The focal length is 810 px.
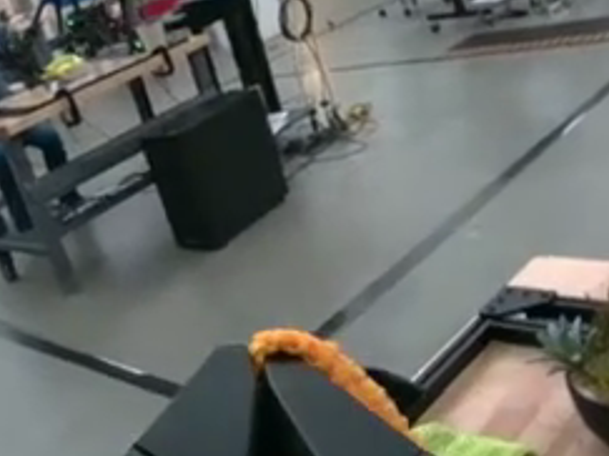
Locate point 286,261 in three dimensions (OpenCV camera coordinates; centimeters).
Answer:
(-8.9, 14.8, 353.5)

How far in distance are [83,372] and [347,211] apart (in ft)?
4.859

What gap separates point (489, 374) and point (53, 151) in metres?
3.522

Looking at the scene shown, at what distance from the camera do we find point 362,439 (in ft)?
0.254

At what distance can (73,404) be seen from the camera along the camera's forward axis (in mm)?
2824

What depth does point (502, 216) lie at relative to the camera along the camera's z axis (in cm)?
338.5

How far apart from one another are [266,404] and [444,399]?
78.6 cm

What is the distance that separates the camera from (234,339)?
3.002 metres

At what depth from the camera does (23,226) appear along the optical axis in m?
4.076

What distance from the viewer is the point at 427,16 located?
6359 mm

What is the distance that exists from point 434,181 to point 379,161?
53.3 cm

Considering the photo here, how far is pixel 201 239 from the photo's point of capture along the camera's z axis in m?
3.935

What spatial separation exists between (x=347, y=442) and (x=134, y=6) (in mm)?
4477

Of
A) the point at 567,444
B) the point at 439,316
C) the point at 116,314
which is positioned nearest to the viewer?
the point at 567,444

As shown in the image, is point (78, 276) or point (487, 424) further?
point (78, 276)

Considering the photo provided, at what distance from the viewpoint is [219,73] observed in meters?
4.834

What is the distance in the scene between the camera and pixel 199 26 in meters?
4.477

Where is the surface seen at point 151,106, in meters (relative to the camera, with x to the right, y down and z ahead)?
(-0.848, -0.664, 4.396)

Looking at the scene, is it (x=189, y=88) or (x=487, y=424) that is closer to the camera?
(x=487, y=424)

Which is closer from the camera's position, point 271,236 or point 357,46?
point 271,236

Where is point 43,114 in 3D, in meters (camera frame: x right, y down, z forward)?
(-1.153, -0.503, 3.472)

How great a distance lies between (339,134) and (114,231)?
4.877 feet

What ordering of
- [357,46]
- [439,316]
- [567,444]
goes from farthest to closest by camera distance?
[357,46]
[439,316]
[567,444]
